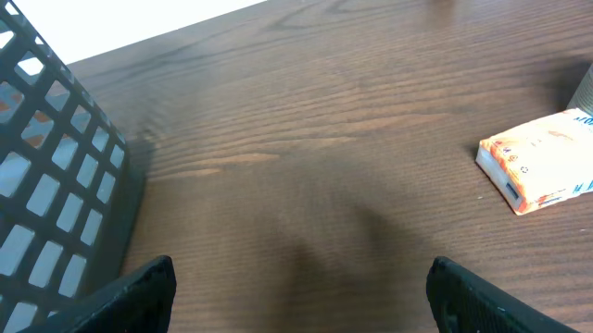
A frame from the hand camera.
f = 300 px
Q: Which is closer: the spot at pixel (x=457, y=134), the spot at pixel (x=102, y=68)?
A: The spot at pixel (x=457, y=134)
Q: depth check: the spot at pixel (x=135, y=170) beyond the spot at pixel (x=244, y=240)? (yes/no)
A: Yes
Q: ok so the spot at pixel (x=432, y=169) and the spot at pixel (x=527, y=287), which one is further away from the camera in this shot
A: The spot at pixel (x=432, y=169)
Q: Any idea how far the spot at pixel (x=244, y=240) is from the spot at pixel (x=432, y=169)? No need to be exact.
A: Approx. 16 centimetres
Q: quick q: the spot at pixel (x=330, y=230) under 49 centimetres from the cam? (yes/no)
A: Yes
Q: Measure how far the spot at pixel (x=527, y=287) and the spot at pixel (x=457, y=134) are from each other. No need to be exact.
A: Approx. 12 centimetres
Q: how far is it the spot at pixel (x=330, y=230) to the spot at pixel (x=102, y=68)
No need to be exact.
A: Approx. 50 centimetres
